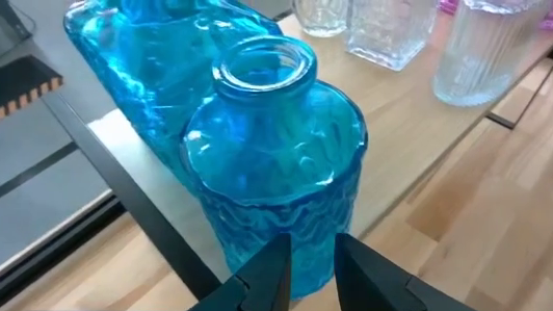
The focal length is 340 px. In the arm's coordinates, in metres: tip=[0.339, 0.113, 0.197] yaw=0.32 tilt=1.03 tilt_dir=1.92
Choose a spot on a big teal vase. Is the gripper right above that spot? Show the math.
Big teal vase: pixel (149, 42)
Going straight down, the gripper lands: below the image
Gap right in the image: about -0.068 m
Gap up in the image: about 0.086 m
Image right, in the arm's axes = (cos(yaw), sin(yaw)) = (cos(0.32), sin(0.32)) = (0.949, 0.315)
Image up, in the arm's axes = (-sin(yaw), cos(yaw)) = (-0.315, 0.949)
Move = gap right * image right + gap up * image up = -0.068 * (0.949, 0.315) + 0.086 * (-0.315, 0.949) = (-0.092, 0.060) m
New position = tip + move = (0.339, 0.113) + (-0.092, 0.060) = (0.247, 0.173) m
Length of the move = sqrt((-0.092)^2 + 0.060^2) = 0.110 m
Lined up (within 0.02 m)? 0.110 >= 0.02, so no
